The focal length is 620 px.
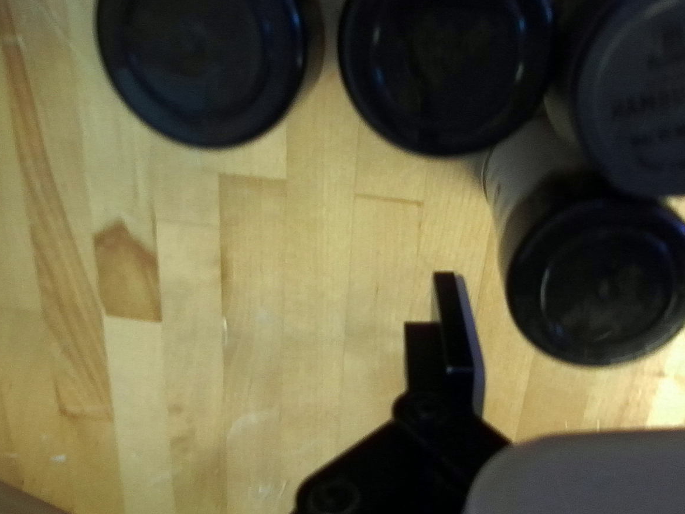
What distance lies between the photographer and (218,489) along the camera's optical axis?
328 millimetres

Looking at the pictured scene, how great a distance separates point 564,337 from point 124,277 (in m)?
0.20

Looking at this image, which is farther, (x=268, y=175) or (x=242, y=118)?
(x=268, y=175)

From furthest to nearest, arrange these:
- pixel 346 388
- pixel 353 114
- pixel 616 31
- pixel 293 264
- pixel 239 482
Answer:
pixel 239 482 → pixel 346 388 → pixel 293 264 → pixel 353 114 → pixel 616 31

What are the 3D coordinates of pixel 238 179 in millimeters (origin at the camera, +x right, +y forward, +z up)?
(-42, 255, 32)

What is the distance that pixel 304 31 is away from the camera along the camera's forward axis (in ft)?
0.41

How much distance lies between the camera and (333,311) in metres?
0.27

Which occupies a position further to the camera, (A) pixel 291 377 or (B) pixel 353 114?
(A) pixel 291 377

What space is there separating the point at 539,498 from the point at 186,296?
0.754 feet

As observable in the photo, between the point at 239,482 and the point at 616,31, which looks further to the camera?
the point at 239,482

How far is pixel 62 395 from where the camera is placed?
12.39 inches

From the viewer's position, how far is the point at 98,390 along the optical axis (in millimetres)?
311

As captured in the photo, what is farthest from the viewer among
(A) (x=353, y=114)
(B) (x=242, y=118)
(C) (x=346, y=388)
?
(C) (x=346, y=388)

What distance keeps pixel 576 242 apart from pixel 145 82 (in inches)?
3.88

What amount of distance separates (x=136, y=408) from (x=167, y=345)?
0.04m

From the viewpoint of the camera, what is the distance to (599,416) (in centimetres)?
27.8

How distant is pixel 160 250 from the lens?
0.898 feet

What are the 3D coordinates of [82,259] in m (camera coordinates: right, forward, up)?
(-0.115, 0.281, -0.001)

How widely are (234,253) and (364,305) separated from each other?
61 mm

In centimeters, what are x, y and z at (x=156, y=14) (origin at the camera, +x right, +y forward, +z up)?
(-3.7, 12.6, 4.9)

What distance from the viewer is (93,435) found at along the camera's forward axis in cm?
32.3

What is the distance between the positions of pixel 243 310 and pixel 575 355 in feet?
0.56

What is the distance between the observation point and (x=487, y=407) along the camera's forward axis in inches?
11.19
